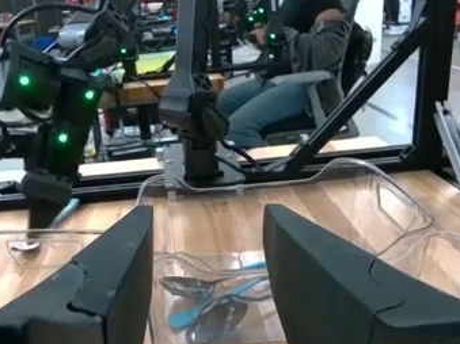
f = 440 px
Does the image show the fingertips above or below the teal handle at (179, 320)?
Above
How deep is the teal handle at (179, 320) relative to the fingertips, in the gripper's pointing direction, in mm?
Approximately 250 millimeters
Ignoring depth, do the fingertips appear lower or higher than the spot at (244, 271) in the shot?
Higher
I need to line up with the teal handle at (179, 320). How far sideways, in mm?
Left: 4 millimeters
